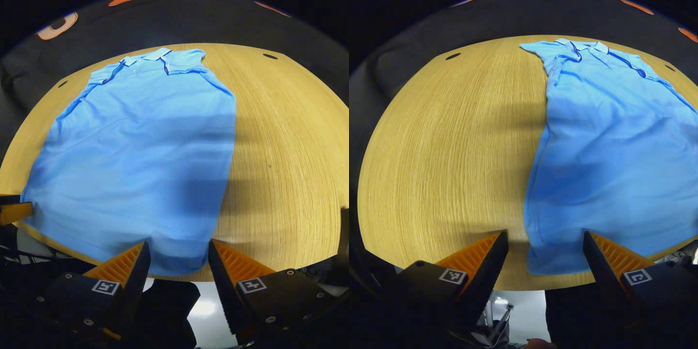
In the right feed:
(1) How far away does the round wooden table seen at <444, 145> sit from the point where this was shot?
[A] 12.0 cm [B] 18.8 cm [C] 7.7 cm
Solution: B
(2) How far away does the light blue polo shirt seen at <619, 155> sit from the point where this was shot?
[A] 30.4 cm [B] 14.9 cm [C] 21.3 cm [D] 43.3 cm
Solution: B
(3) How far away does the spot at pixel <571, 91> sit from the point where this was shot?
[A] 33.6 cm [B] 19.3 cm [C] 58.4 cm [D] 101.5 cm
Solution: B
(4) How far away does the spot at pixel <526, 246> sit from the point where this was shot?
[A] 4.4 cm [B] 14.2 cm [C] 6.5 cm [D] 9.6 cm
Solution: B
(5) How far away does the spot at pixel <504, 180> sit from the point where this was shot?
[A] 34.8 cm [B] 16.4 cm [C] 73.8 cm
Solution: B
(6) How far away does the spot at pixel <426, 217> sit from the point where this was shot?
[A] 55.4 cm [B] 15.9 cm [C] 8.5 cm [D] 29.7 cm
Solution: B
